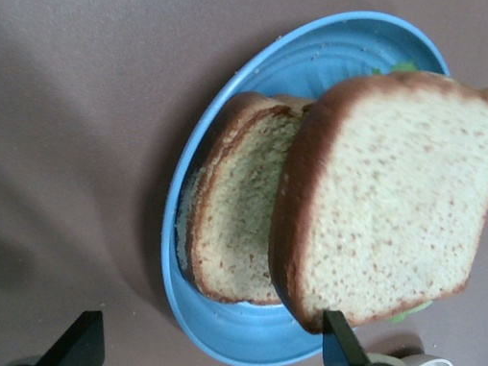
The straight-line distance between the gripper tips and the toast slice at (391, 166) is 10 cm.
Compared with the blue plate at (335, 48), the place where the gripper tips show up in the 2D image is lower.
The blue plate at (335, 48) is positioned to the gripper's right.
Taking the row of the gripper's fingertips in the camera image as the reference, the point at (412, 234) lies above it.
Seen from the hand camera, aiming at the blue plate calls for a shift up.
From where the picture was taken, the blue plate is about 18 cm away.
